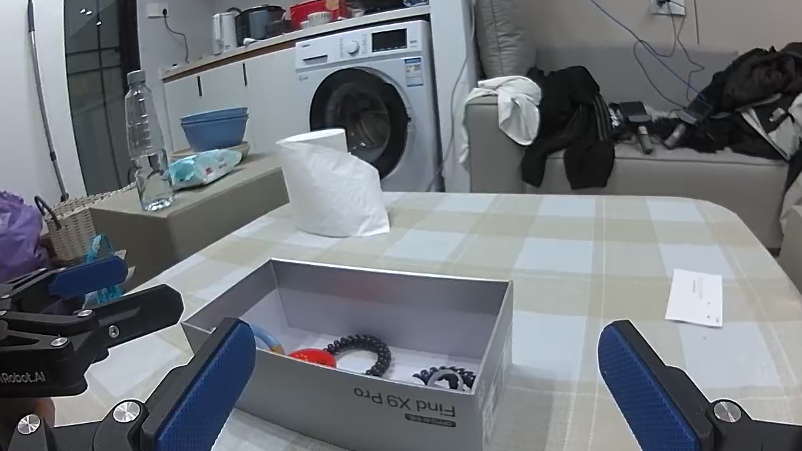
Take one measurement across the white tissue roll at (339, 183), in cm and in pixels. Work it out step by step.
Physical size ≈ 12.2 cm
Opposite edges: (289, 194), (378, 175)
Size in pixels = sqrt((378 - 289)^2 + (194 - 175)^2) = 91 px
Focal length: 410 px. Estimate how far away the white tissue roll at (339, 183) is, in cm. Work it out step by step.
Depth = focal length * physical size / size in pixels = 410 * 12.2 / 91 = 55.0 cm
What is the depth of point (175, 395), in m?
0.067
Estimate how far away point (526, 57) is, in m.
1.516
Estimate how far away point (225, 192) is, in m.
0.593
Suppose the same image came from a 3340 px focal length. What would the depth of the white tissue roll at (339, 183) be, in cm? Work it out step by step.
Depth = focal length * physical size / size in pixels = 3340 * 12.2 / 91 = 447.8 cm
